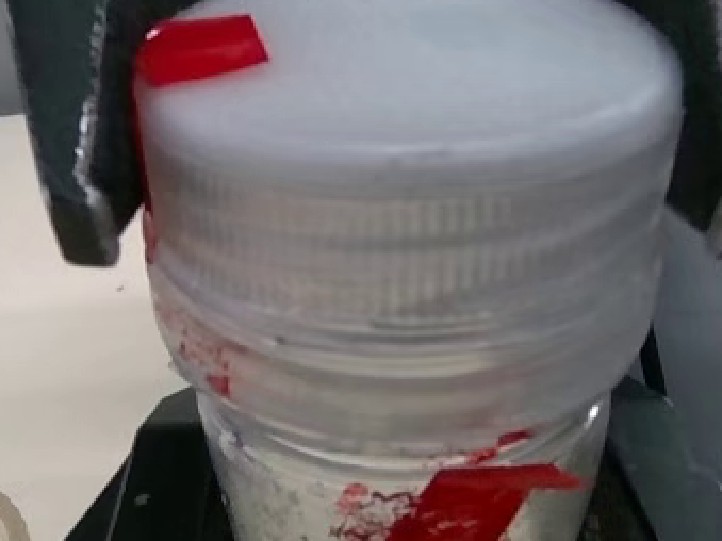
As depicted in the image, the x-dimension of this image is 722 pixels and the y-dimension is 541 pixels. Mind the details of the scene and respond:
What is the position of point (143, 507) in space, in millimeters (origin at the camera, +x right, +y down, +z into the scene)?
(-17, 18, 63)

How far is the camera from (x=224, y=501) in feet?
0.217

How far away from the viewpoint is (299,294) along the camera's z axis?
0.169ft

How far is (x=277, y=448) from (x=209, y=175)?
0.019 m

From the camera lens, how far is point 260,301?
5.2 centimetres

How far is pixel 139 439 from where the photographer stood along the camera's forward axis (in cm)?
6.9

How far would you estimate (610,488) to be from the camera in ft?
0.217

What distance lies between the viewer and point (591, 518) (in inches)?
2.69

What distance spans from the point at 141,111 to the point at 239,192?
11 mm

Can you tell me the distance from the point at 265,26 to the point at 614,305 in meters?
0.030

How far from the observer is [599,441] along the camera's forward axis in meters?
0.064

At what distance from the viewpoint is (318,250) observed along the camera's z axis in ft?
0.165

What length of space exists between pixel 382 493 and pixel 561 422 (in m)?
0.013

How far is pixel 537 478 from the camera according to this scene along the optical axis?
0.190 ft

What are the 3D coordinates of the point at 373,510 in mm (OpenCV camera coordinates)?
(1, 17, 58)

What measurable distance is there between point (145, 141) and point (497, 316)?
26 millimetres

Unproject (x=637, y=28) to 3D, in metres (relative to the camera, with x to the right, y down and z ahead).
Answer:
(0.019, -0.016, 0.059)
